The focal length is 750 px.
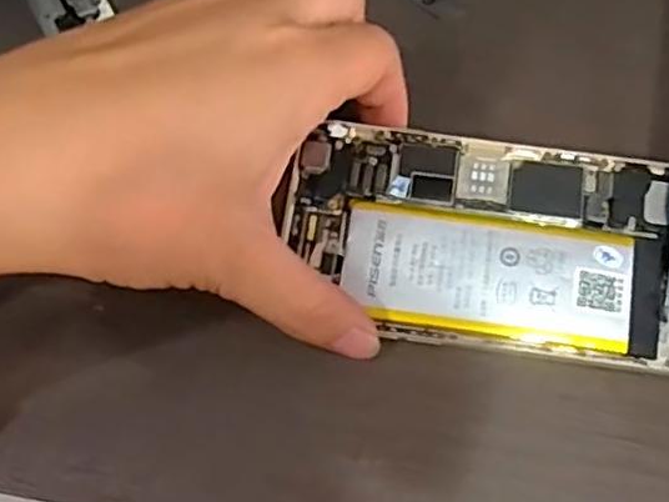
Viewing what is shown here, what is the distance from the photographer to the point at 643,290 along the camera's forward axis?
0.716ft

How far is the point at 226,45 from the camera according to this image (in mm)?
174

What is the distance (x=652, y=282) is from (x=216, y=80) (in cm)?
14.0

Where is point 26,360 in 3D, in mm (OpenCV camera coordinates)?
(-89, 32, 222)

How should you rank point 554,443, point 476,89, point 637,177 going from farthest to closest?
point 476,89, point 637,177, point 554,443

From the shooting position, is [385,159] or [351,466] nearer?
[351,466]

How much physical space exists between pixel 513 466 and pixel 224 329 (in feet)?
0.304

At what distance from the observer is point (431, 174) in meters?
0.233

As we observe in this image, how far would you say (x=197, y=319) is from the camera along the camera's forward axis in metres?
0.224

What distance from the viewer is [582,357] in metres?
0.214

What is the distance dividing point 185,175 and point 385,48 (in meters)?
0.074

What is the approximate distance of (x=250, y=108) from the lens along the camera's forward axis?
0.174m

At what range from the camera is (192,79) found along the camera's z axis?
170mm

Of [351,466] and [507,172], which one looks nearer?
[351,466]

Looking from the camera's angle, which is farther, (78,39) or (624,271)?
(624,271)

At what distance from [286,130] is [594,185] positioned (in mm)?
105

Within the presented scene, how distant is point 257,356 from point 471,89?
0.117 meters

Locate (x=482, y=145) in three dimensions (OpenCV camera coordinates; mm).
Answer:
(47, -33, 235)

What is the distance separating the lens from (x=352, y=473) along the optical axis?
20.7 cm

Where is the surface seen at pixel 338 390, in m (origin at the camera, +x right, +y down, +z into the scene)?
(0.001, 0.040, 0.215)

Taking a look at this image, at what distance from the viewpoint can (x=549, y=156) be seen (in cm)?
23.4

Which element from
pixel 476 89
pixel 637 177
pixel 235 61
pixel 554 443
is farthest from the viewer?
pixel 476 89

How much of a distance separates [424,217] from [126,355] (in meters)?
0.098
